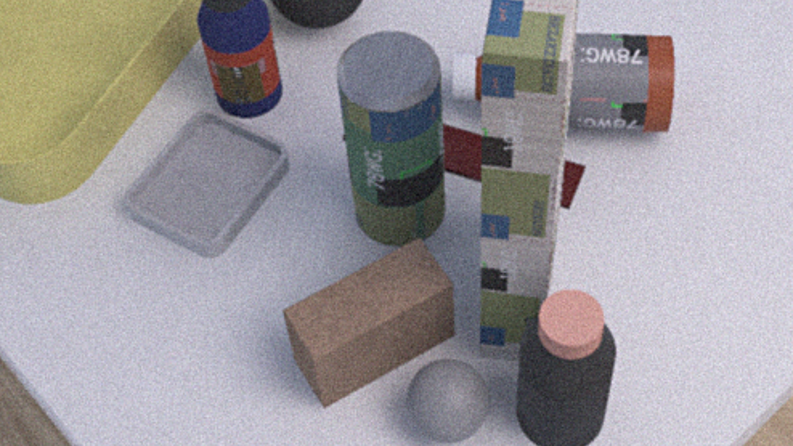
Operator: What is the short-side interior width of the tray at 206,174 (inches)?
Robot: 2.4
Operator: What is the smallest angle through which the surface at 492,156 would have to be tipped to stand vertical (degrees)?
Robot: 0
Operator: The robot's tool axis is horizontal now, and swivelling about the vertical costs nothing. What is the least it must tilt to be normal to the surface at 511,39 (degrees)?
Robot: 90
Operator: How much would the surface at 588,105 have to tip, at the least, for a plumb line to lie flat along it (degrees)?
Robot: 22
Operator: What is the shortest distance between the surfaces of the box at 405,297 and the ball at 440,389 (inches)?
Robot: 0.7
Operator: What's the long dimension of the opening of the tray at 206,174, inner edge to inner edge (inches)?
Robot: 3.0
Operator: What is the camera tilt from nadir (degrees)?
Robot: 34
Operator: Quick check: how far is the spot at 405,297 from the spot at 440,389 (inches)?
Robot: 2.0
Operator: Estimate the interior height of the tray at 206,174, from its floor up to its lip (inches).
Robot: 0.4
